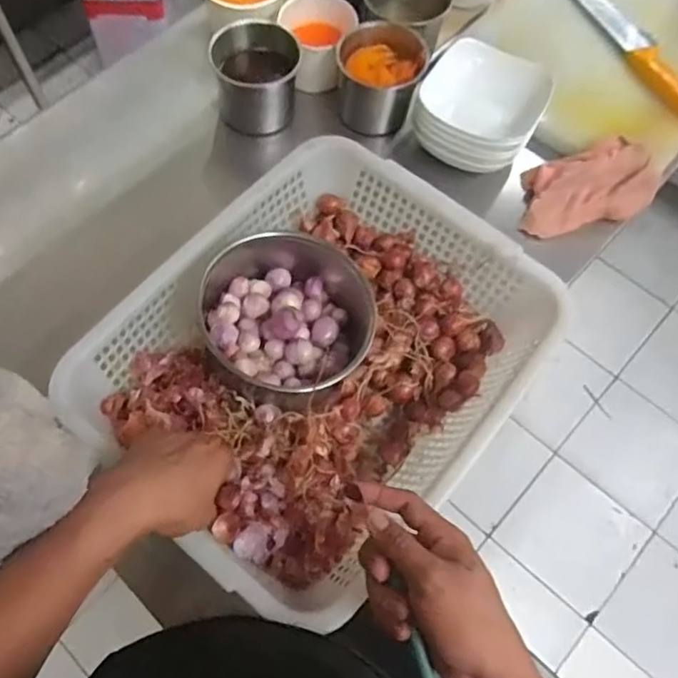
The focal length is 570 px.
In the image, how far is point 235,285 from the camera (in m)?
0.621

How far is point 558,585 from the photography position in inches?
55.04

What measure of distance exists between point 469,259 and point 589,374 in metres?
1.101

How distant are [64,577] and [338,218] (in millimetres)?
485

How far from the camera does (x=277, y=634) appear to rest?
0.408 meters

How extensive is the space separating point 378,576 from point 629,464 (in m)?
1.349

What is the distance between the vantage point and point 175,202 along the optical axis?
0.778m

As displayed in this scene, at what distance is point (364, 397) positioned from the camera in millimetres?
641

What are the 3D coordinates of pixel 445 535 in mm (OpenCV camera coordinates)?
(74, 140, 402)

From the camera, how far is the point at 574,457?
1.561 metres

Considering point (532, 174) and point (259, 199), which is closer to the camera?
point (259, 199)

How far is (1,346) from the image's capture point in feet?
2.143

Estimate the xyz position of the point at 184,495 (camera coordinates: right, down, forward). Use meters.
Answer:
(-0.115, 0.117, 0.407)

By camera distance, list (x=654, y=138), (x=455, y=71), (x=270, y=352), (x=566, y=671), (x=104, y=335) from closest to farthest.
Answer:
1. (x=104, y=335)
2. (x=270, y=352)
3. (x=455, y=71)
4. (x=654, y=138)
5. (x=566, y=671)

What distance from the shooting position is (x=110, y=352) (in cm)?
55.2

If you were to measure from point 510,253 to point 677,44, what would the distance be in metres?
0.553

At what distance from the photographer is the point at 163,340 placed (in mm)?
614

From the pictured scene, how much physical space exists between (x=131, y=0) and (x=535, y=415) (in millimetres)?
1580

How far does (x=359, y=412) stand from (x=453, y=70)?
0.451 metres

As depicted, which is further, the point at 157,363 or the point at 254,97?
the point at 254,97

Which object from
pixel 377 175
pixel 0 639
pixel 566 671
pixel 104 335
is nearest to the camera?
pixel 0 639

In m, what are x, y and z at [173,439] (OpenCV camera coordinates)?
(-0.137, 0.083, 0.455)

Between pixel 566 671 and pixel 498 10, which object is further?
pixel 566 671
